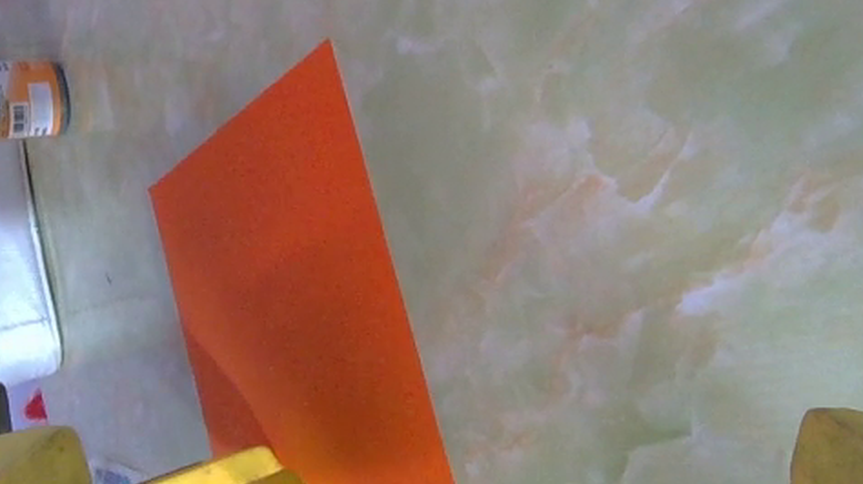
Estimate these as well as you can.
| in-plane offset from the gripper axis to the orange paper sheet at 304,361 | left by 50 millimetres, down by 113 millimetres |
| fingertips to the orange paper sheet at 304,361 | 199 millimetres |
